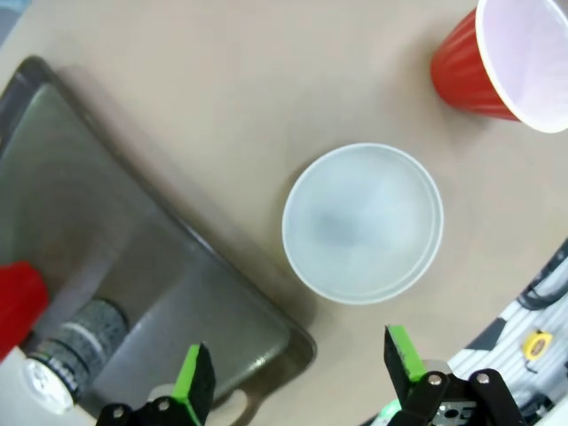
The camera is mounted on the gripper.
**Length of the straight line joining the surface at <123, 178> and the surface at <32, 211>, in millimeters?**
The distance is about 106 mm.

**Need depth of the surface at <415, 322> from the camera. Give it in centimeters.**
Depth: 29.7 cm.

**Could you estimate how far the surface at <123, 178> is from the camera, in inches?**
Depth: 9.5 in.

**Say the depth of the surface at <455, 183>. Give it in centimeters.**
Approximately 26.5 cm.

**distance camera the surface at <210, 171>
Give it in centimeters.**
The surface at <210, 171> sits about 24.6 cm away.

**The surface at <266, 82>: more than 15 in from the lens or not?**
no

